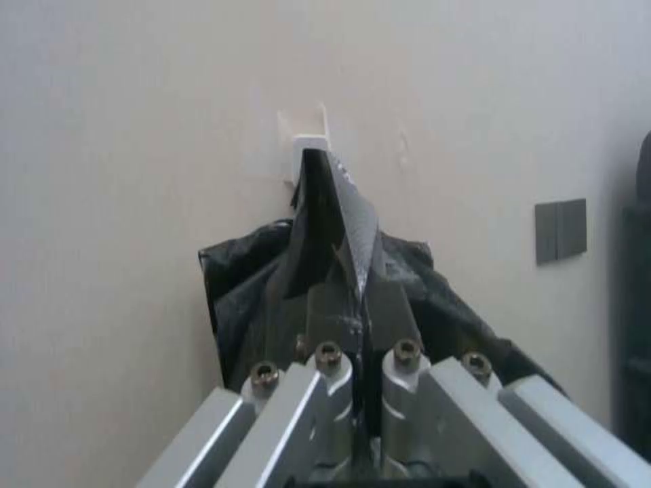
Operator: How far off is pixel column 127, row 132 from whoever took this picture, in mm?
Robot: 301 millimetres or so.
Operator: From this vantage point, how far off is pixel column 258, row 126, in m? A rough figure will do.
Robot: Roughly 0.36 metres from the viewpoint.
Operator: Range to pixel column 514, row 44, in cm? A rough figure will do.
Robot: It's 55 centimetres away.
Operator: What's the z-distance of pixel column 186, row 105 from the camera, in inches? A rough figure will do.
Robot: Estimated at 13 inches.
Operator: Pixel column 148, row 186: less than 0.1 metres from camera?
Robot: No
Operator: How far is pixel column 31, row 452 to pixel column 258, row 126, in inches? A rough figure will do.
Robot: Estimated: 12 inches.
